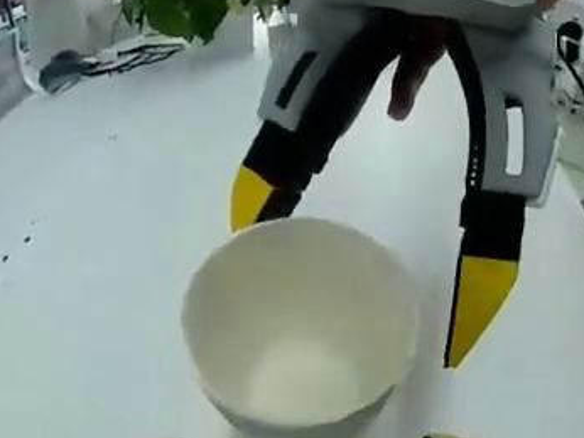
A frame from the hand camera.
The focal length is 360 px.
The actual distance between the spot at x=36, y=135 and the spot at x=485, y=263 is close to 29 inches.
Between the spot at x=134, y=59 and the spot at x=36, y=135, the nearer to the camera turns out to be the spot at x=36, y=135.
Measured from the camera, the farther of the spot at x=485, y=263 and the spot at x=174, y=373 is the spot at x=174, y=373.
The spot at x=46, y=283 lies at roughly 11 inches from the camera.
Of the spot at x=26, y=157 and the spot at x=17, y=389, the one with the larger depth is the spot at x=26, y=157.
